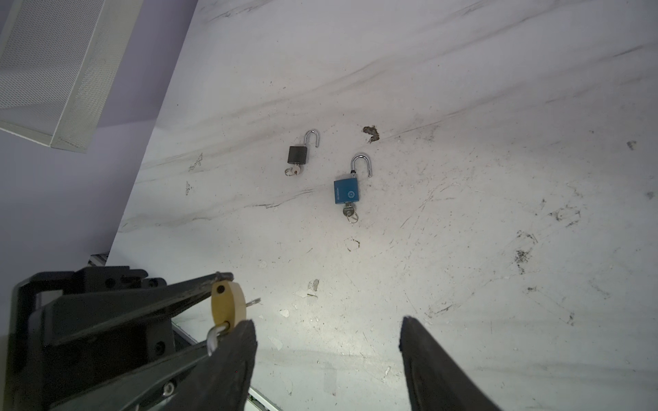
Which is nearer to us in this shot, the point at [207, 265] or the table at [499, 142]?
The table at [499, 142]
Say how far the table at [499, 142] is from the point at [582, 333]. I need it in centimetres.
22.6 cm
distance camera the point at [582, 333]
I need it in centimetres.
25.9 cm
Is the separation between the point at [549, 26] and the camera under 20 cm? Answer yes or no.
No
